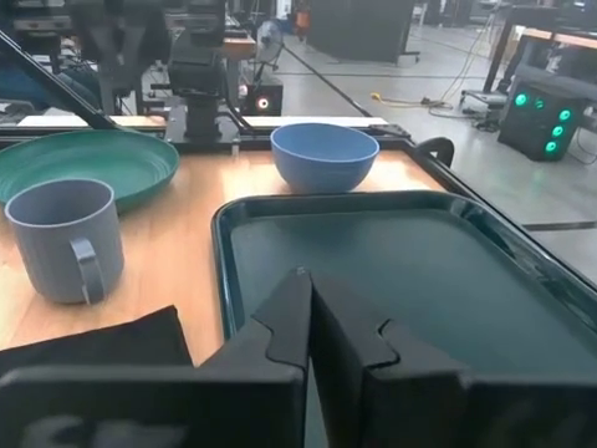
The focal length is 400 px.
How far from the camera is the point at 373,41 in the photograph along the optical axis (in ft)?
15.400

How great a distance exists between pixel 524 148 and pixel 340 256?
130.83 inches

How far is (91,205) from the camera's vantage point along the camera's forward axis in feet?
1.223

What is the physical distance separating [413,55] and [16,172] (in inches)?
200.02

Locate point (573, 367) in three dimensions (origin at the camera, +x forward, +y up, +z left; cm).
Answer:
(34.2, -11.8, -22.5)

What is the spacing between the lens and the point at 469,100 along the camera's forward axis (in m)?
3.882

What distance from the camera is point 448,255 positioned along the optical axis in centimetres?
47.2

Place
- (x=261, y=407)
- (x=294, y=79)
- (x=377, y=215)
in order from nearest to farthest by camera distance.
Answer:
(x=261, y=407) → (x=377, y=215) → (x=294, y=79)

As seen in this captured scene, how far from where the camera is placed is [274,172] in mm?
637

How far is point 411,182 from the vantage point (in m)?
0.647

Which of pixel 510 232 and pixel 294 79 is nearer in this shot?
pixel 510 232

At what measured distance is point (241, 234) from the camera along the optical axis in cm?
46.8

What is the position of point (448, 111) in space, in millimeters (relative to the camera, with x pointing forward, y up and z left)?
(3933, 1082, -1430)

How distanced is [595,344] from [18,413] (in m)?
0.450

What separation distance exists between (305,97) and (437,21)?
2.041 m

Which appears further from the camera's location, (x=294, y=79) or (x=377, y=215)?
(x=294, y=79)

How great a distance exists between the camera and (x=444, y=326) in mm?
369

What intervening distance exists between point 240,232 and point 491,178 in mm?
2590

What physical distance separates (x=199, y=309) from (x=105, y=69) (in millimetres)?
232

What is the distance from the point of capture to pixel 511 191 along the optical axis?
99.44 inches

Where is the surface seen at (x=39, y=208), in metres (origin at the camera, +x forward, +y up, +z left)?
(0.347, 0.014, 0.236)

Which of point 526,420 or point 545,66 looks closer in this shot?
point 526,420

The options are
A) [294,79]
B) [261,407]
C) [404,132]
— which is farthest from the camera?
[294,79]
